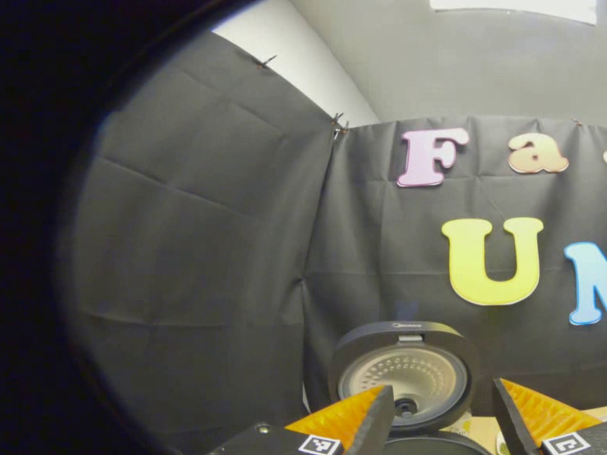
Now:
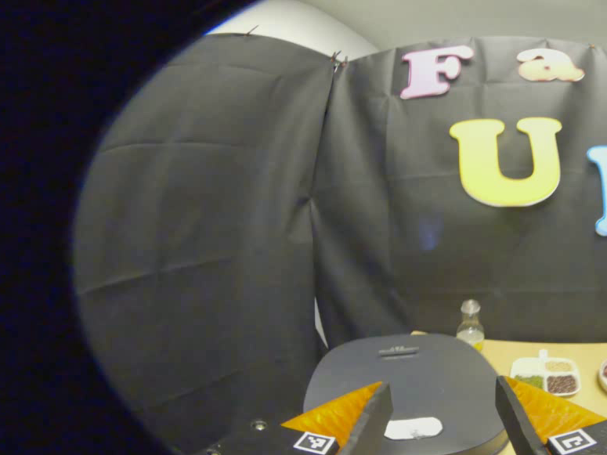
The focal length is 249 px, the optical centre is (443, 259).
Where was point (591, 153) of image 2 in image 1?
[568, 250]
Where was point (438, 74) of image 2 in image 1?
[434, 161]
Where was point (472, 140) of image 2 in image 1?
[462, 241]
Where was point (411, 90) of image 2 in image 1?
[408, 177]
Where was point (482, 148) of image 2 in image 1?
[471, 249]
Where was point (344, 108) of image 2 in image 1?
[341, 186]
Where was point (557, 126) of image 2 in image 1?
[539, 226]
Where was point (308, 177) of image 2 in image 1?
[302, 255]
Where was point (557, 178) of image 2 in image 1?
[536, 278]
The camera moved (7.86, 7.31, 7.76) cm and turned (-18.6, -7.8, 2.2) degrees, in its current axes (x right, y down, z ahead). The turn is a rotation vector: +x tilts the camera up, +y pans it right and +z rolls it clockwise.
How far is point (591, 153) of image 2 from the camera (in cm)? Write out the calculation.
In image 1: (568, 250)
Lens distortion: too large to triangulate
Estimated depth ≈ 60.5 cm
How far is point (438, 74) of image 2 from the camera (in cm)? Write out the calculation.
In image 1: (434, 161)
Lens distortion: too large to triangulate
Estimated depth ≈ 73.4 cm
